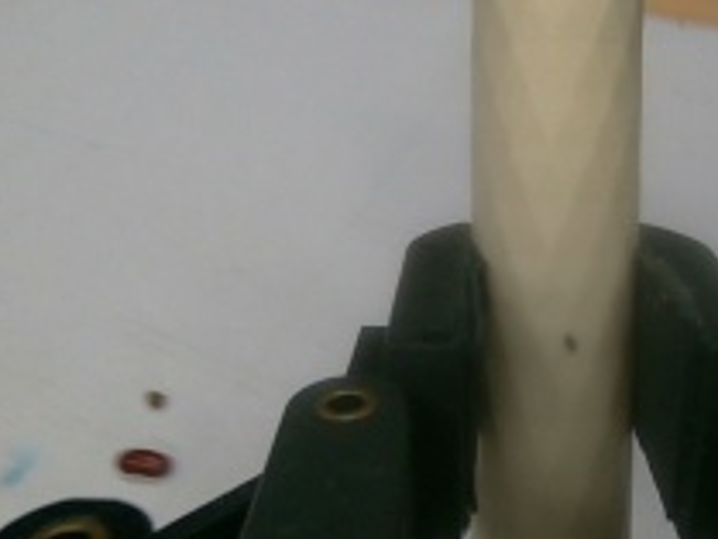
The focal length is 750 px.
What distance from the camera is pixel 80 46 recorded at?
369 millimetres

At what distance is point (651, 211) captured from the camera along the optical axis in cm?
24.6

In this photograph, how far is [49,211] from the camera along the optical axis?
0.978 feet

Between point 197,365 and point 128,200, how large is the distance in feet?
0.28

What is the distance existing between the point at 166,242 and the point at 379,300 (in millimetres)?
83

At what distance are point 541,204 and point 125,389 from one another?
0.596 ft

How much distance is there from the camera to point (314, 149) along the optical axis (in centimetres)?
29.6

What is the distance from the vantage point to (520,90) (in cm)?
8.9

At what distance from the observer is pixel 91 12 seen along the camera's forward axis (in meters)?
0.39

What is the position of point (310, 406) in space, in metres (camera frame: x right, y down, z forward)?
(-0.004, 0.013, 0.075)

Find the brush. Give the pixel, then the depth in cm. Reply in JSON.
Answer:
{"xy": [554, 200], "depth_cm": 8.7}

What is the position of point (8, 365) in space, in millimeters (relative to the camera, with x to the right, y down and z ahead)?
(-106, 30, 254)

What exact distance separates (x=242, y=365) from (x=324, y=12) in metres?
0.19

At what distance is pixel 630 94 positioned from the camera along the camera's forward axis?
0.289 feet

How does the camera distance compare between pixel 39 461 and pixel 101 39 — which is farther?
pixel 101 39

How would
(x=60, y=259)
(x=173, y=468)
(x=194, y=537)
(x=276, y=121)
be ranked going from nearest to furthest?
1. (x=194, y=537)
2. (x=173, y=468)
3. (x=60, y=259)
4. (x=276, y=121)

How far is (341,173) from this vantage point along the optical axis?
28.4cm

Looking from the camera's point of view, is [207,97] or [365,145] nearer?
[365,145]
